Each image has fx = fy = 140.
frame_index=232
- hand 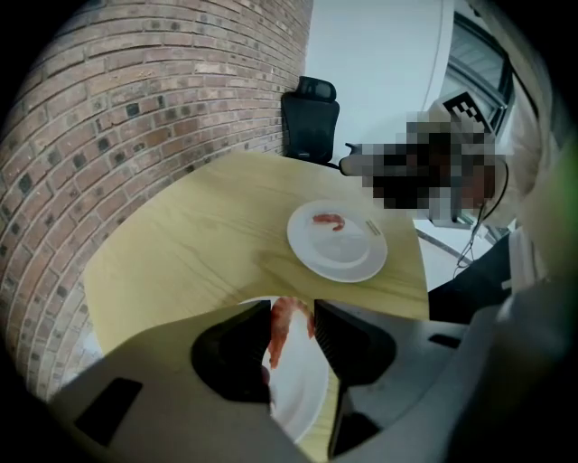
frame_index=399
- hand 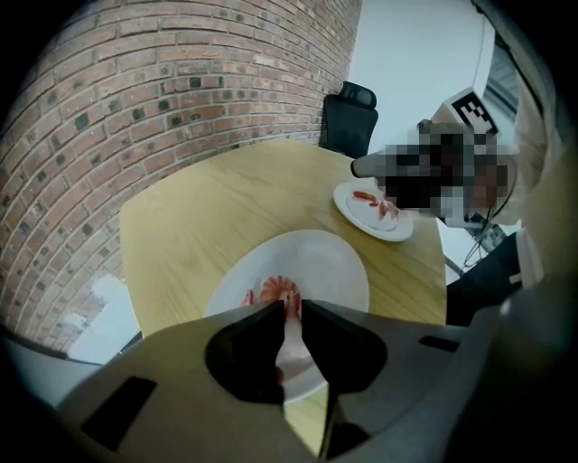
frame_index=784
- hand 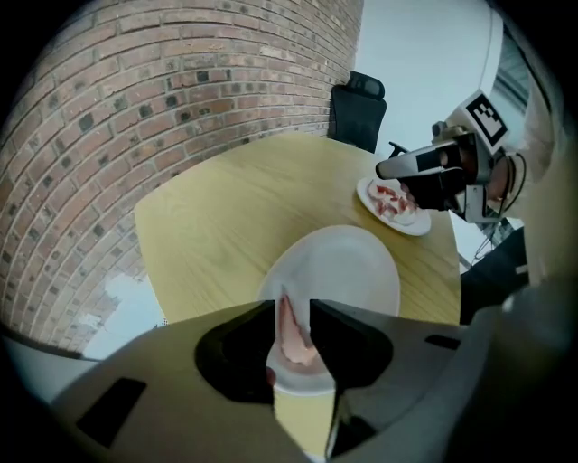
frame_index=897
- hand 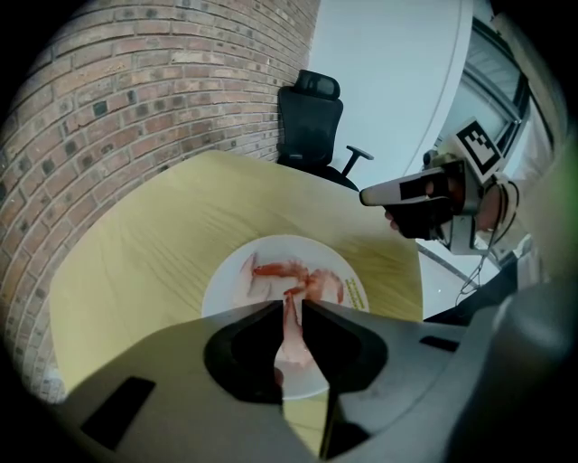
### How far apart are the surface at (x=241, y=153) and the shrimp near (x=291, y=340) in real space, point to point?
Approximately 35.2 inches.

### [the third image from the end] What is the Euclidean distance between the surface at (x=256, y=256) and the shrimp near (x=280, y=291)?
Approximately 1.8 inches.

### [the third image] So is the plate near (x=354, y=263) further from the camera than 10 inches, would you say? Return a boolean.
False

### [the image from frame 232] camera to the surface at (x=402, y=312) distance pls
Approximately 5.1 inches.

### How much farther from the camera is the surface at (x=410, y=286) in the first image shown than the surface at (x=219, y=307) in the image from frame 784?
1.4 inches.

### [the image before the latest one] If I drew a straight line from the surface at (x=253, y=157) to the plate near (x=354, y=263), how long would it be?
Approximately 12.9 inches.

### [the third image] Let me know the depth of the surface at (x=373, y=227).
Approximately 7.2 inches.

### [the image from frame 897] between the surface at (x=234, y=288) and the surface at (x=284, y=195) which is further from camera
The surface at (x=284, y=195).

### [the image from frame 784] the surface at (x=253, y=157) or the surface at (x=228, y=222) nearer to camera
The surface at (x=228, y=222).

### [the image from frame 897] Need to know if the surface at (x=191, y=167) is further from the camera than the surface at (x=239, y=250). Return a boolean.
True

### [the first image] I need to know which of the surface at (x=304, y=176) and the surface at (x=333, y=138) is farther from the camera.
The surface at (x=333, y=138).

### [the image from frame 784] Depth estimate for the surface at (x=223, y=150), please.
Approximately 19.5 inches.

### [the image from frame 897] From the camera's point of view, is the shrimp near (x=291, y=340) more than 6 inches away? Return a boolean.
False

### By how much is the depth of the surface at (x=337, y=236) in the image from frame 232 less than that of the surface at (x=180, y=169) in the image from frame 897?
3.0 inches.

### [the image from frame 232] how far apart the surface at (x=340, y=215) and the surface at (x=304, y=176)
Approximately 6.4 inches.

